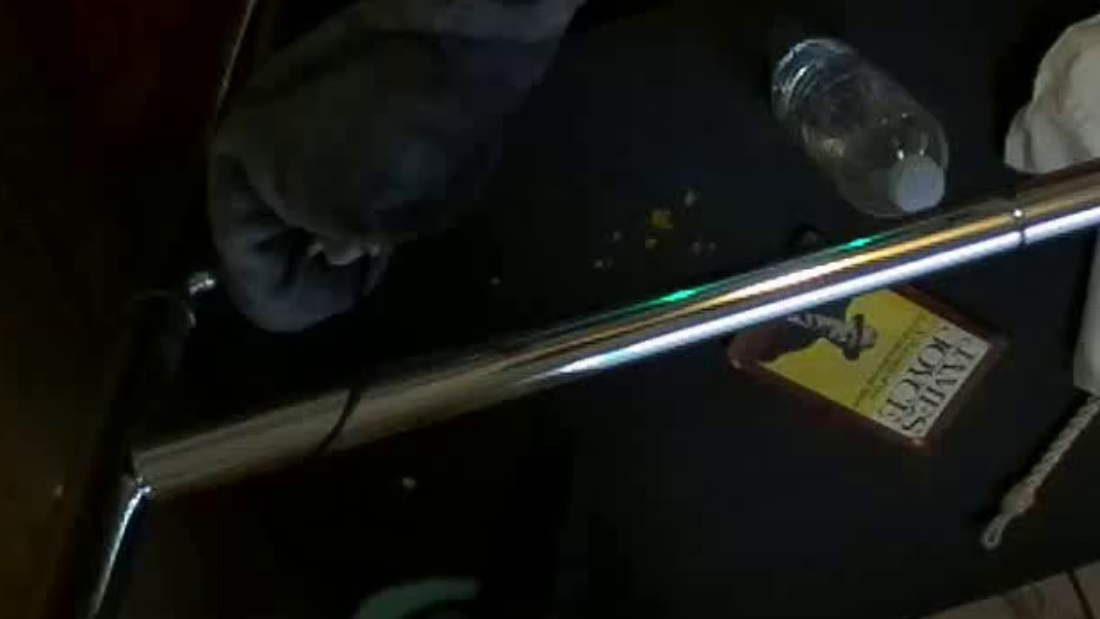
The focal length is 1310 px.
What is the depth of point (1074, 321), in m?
0.953
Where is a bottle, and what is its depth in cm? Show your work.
Pixel: (860, 122)
Endpoints: (822, 167), (901, 87)
Size in pixels = sqrt((901 - 822)^2 + (167 - 87)^2) = 112 px
Physical size ≈ 6.2 cm
Distance = focal length * physical size / size in pixels = 1310 * 6.2 / 112 = 72.5 cm
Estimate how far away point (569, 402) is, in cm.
90.5
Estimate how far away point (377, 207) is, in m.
0.462
